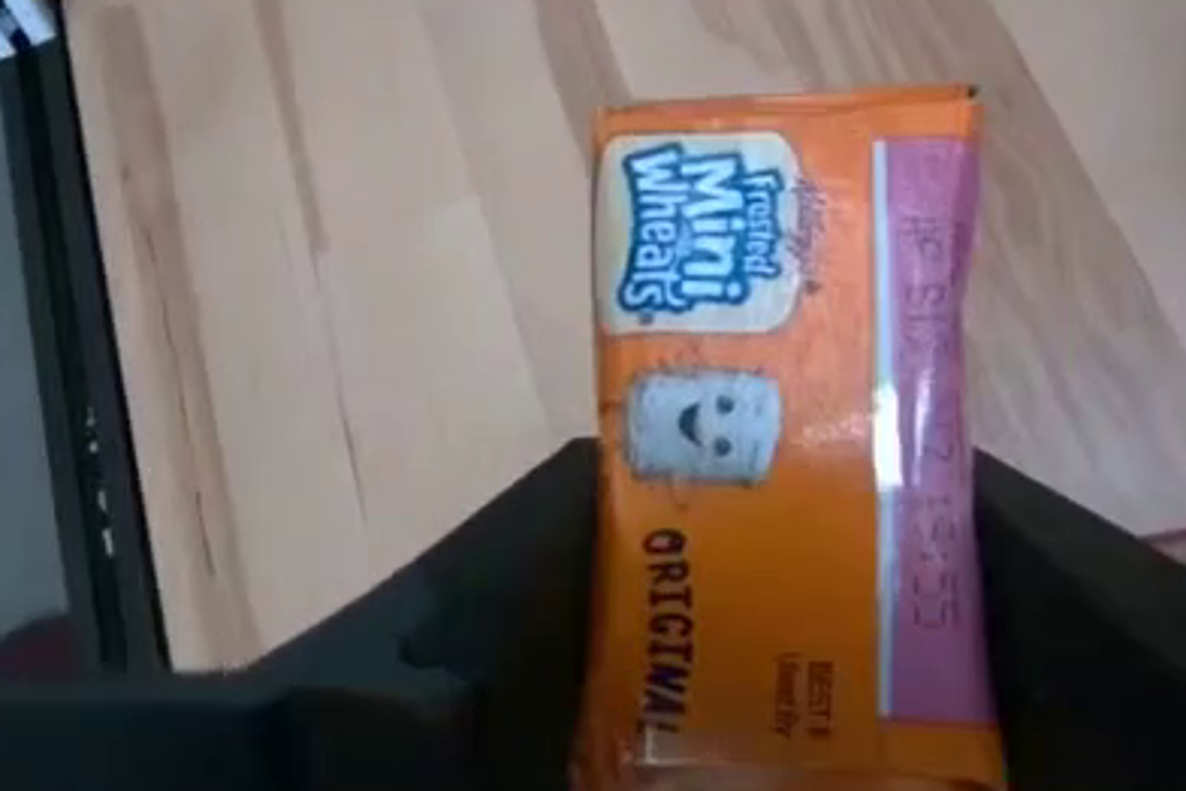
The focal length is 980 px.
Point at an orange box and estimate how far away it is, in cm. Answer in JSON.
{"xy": [789, 698], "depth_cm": 8.2}
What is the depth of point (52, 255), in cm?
25.2
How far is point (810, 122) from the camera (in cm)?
8.9
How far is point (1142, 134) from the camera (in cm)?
21.5
